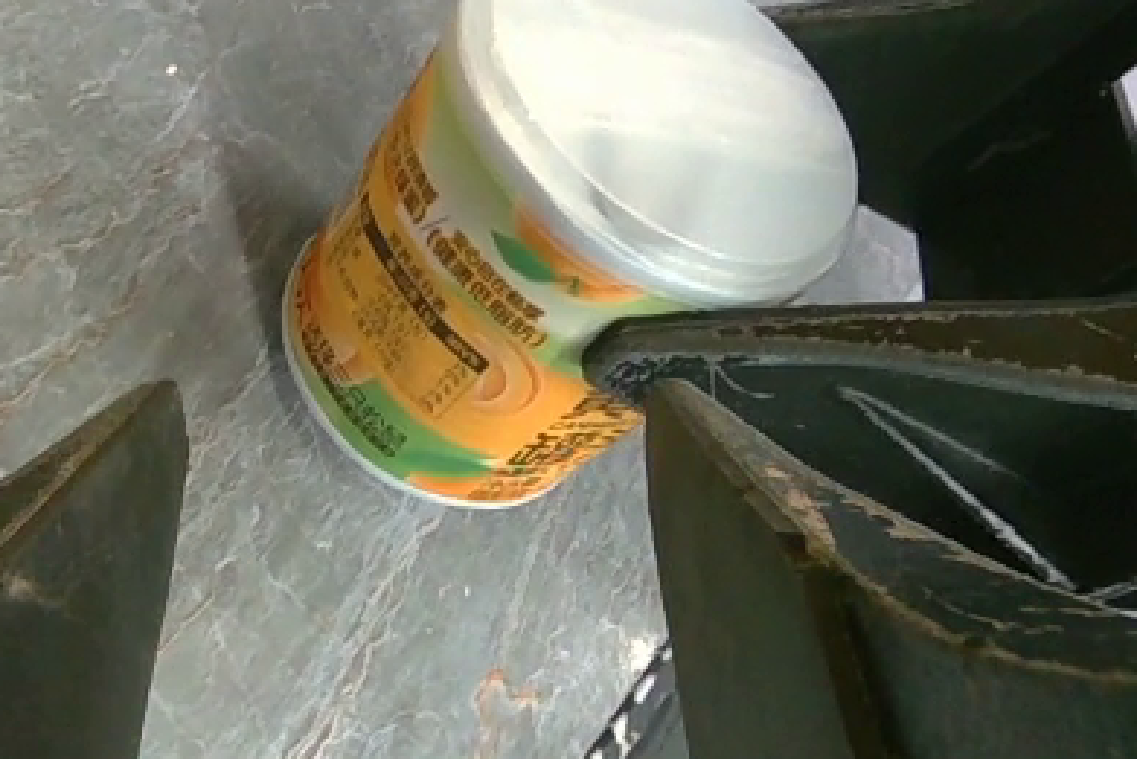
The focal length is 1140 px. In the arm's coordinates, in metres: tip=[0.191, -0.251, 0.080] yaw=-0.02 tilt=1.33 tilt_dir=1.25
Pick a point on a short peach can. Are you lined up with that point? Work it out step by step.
Short peach can: at (615, 146)
Where the gripper would land, going straight down: (80, 457)
Error right in the image ≈ 0.024 m
Error up in the image ≈ 0.039 m
Image right, in the arm's axes = (cos(yaw), sin(yaw)) = (cos(-0.02), sin(-0.02)) = (1.000, -0.020)
Image up, in the arm's axes = (-sin(yaw), cos(yaw)) = (0.020, 1.000)
Move = error right * image right + error up * image up = 0.024 * (1.000, -0.020) + 0.039 * (0.020, 1.000) = (0.025, 0.039) m
Goal = tip + move = (0.191, -0.251) + (0.025, 0.039) = (0.216, -0.212) m
Distance to move = sqrt(0.025^2 + 0.039^2) = 0.046 m
Lined up (within 0.02 m)? 0.046 >= 0.02, so no
